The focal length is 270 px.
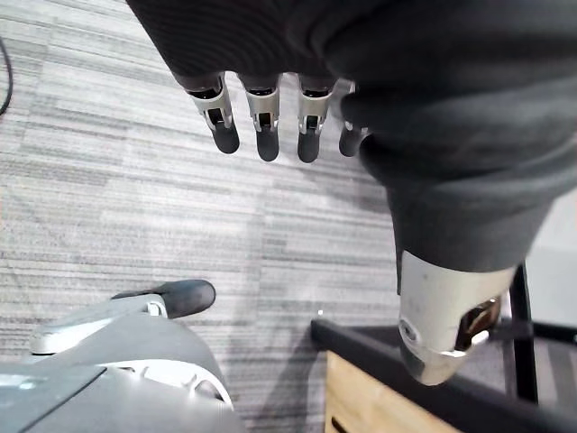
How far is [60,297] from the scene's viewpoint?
0.498 metres

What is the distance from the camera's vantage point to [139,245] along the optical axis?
54.5 cm

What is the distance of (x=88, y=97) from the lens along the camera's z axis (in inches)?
22.09

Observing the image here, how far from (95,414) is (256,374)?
1.725 feet

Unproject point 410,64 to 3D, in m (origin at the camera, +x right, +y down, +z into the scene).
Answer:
(0.020, -0.028, 0.048)

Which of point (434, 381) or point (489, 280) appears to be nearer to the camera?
point (489, 280)

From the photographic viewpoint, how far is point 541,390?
2.327 ft

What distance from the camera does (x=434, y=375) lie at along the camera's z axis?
85 mm

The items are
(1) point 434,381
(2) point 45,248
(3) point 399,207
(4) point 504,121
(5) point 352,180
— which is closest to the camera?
(4) point 504,121

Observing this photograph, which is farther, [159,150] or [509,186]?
[159,150]

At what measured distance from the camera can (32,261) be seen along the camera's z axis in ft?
1.620

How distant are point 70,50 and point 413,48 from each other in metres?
0.789

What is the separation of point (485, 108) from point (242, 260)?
0.580m

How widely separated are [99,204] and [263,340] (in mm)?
431

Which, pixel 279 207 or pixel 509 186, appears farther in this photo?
pixel 279 207

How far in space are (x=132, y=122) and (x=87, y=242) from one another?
26.2 cm

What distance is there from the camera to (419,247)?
2.61 inches

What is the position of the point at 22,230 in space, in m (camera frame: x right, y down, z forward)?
(-0.500, 0.010, 0.496)

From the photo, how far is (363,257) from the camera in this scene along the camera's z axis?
68.2 centimetres

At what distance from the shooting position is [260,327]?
1.920 ft

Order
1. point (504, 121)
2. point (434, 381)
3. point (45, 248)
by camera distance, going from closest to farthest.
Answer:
point (504, 121) → point (434, 381) → point (45, 248)

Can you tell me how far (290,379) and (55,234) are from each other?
54.4cm

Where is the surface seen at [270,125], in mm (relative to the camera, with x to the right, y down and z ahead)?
(-15, -59, 162)
